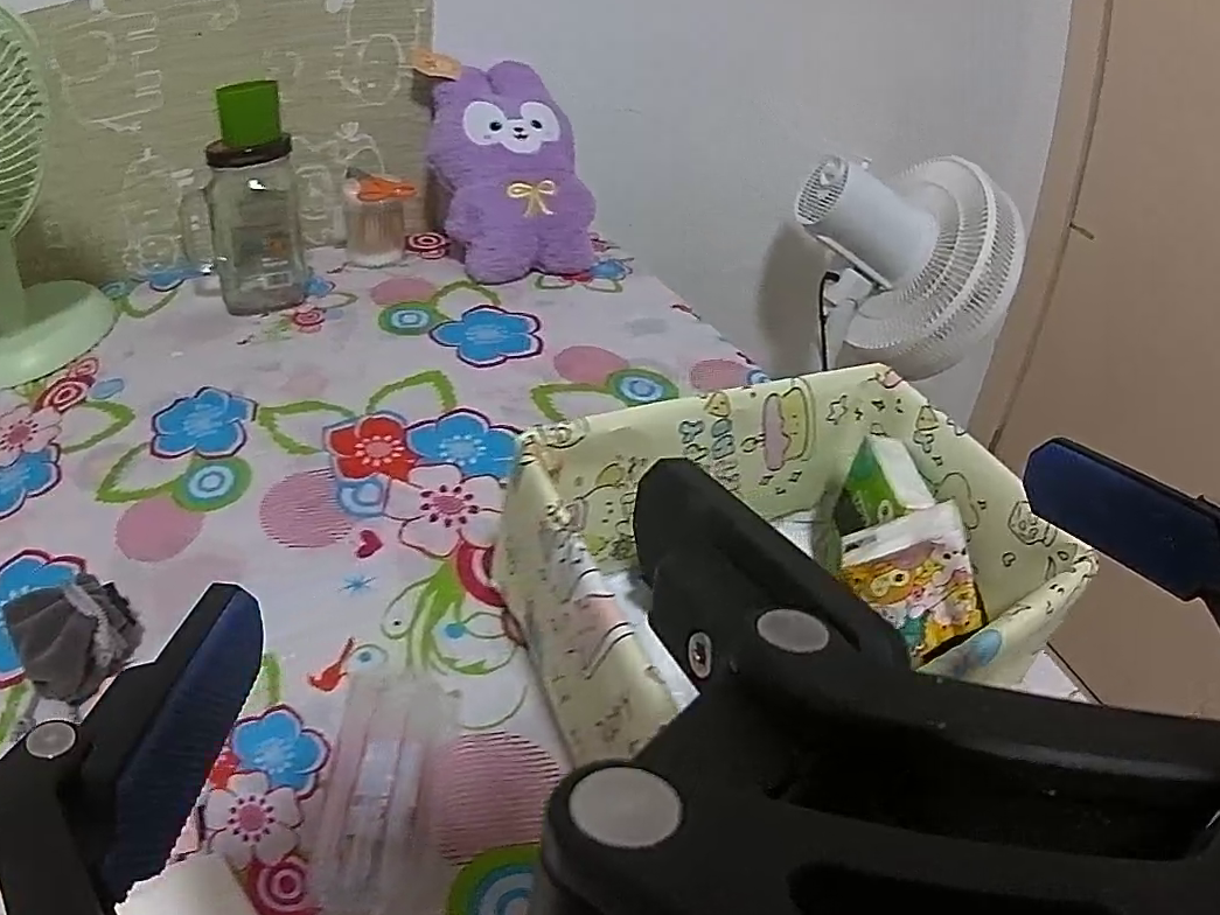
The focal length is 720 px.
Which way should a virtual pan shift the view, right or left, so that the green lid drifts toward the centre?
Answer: Left.
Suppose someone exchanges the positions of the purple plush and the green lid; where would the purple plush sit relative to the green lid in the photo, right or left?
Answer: Left.
